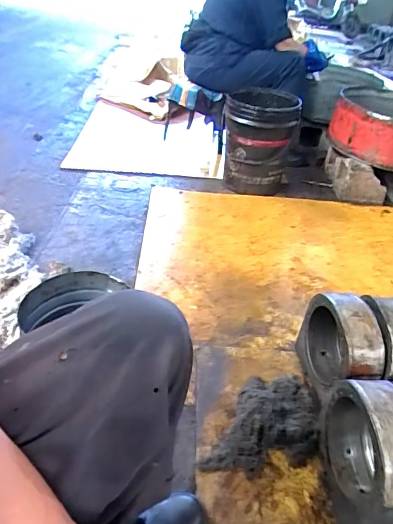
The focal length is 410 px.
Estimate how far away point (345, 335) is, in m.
0.894
